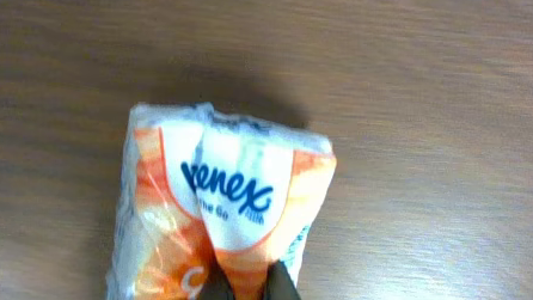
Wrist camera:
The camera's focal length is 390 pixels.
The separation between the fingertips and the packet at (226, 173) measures 3.2 cm.
